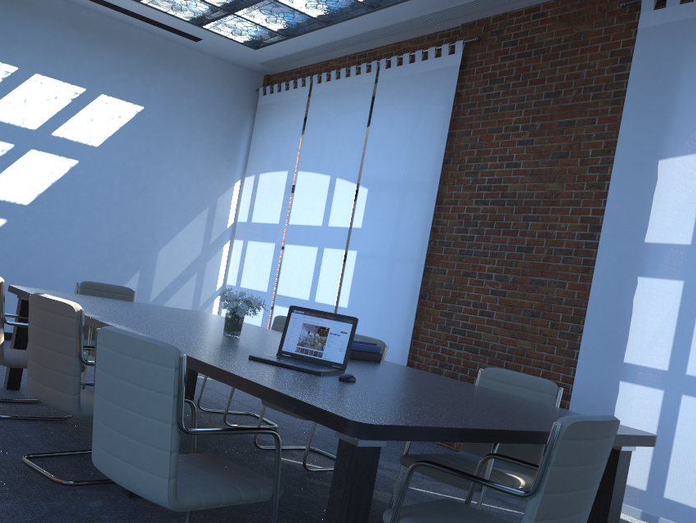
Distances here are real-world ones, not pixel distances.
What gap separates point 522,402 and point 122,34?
23.8ft

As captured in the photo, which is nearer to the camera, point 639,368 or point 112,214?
point 639,368

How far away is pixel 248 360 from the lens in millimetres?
3345

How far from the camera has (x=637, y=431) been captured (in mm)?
3278

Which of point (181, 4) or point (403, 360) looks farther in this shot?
point (181, 4)

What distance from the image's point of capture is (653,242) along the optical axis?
5.21 m

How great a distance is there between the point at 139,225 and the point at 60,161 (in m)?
1.21

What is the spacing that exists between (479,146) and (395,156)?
3.51 feet

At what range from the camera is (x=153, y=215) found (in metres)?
9.29

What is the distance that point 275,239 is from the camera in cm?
911

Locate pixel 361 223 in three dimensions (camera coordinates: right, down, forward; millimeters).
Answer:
(148, -400, 7808)

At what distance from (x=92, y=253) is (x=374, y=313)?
376 centimetres

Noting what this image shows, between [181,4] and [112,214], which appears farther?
[112,214]

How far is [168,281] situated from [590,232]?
224 inches

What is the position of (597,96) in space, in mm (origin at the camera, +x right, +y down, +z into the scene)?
(1977, -1306, 5889)

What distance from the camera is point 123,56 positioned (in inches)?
352

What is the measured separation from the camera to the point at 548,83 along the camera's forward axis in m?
6.29

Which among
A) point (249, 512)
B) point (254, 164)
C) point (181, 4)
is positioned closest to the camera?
point (249, 512)

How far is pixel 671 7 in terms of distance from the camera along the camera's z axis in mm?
5440

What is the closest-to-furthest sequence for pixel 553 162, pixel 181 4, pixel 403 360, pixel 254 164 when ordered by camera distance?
pixel 553 162 < pixel 403 360 < pixel 181 4 < pixel 254 164

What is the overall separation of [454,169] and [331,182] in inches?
72.1

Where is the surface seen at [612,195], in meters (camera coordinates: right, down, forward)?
(1.99, -0.49, 5.53)

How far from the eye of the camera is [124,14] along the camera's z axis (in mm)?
9422
